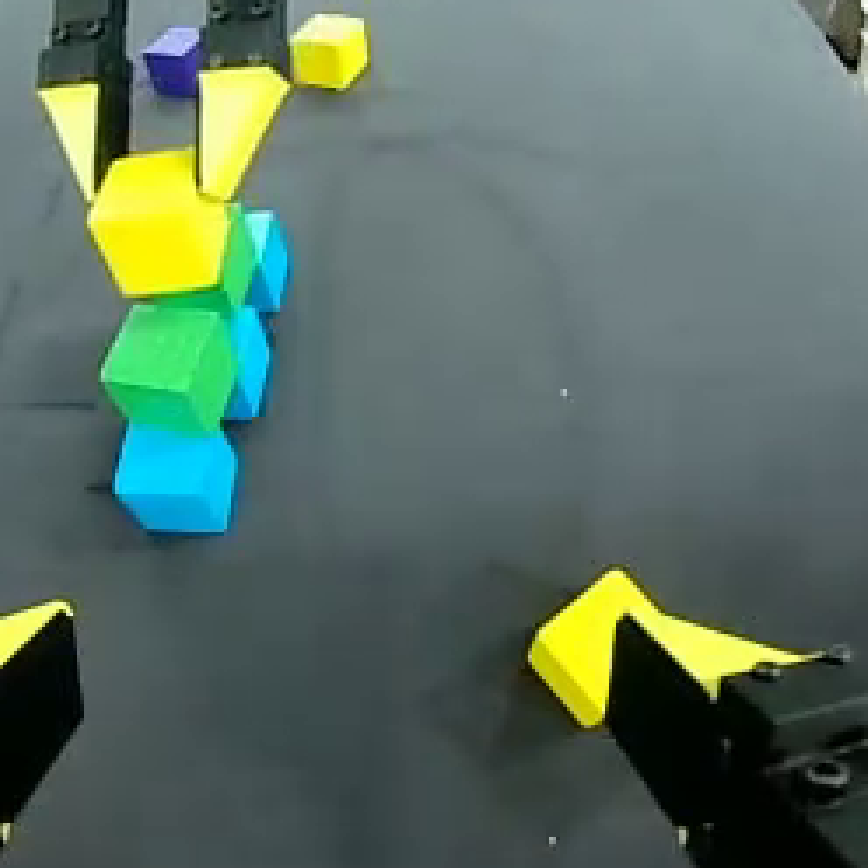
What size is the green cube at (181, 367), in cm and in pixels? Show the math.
Physical size ≈ 4.0 cm
Endpoints: (109, 353), (232, 378)
Size in the image = √((232 - 109)² + (378 - 353)²) = 126 px
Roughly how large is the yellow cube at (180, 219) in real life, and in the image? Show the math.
Physical size ≈ 4.0 cm
Endpoints: (93, 232), (228, 213)
Size in the image = √((228 - 93)² + (232 - 213)²) = 136 px
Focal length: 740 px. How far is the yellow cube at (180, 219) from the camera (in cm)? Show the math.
Distance from the camera = focal length · physical size / size in the image = 740 · 4.0 / 136 = 21.8 cm
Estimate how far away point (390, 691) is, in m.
0.20
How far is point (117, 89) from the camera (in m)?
0.21
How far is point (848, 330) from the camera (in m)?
0.25
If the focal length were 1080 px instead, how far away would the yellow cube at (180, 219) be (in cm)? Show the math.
Distance from the camera = focal length · physical size / size in the image = 1080 · 4.0 / 136 = 31.8 cm
